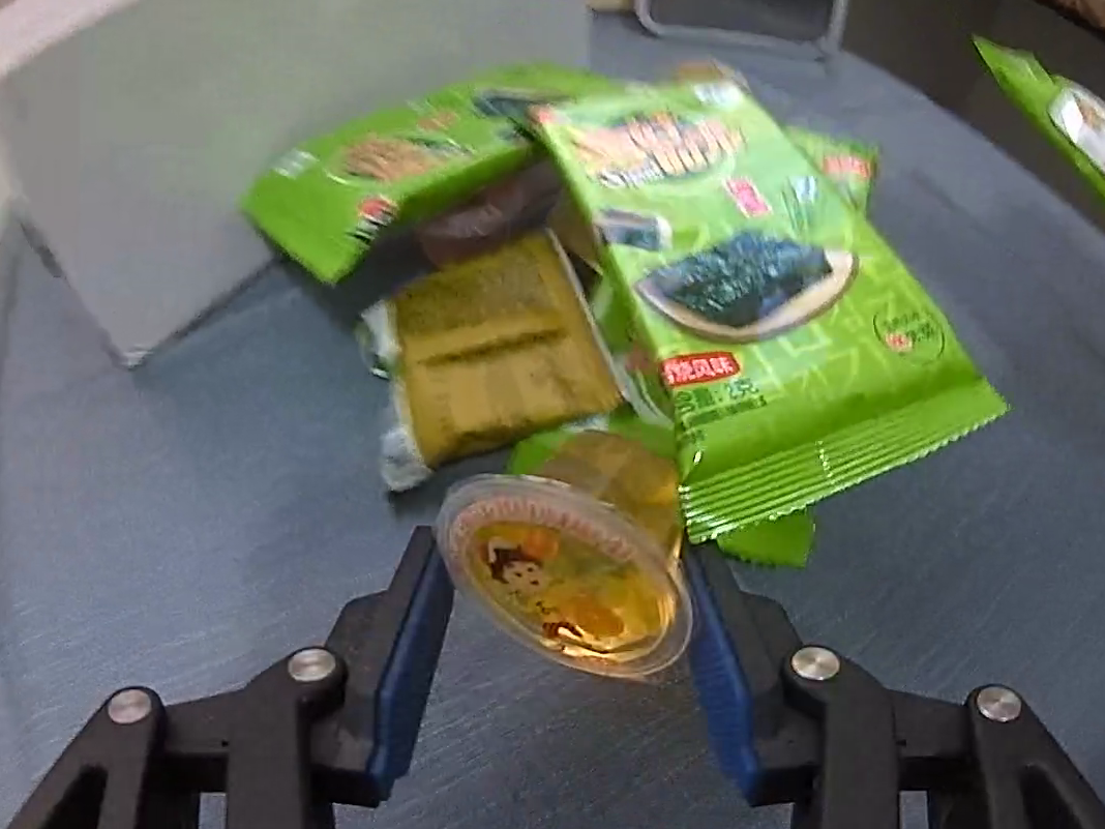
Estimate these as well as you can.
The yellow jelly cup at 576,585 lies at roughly 10.3 centimetres from the camera.
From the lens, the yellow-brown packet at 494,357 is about 18.2 centimetres away.
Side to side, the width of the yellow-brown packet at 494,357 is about 6.2 centimetres.
